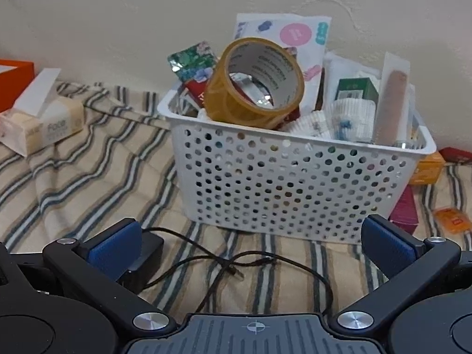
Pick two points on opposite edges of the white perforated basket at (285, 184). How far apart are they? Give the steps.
Actual size ≈ 24.8 cm
Opposite edges: (174, 155), (406, 181)
Size in the image = √((406 - 174)² + (181 - 155)²) = 233 px
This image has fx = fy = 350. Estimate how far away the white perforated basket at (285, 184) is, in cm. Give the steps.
Depth = focal length · actual size / size in the image = 350 · 24.8 / 233 = 37.3 cm
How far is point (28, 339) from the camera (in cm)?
4.8
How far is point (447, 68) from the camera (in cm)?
53.5
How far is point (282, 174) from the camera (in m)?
0.356
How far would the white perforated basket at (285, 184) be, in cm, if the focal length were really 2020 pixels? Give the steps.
Depth = focal length · actual size / size in the image = 2020 · 24.8 / 233 = 215.0 cm
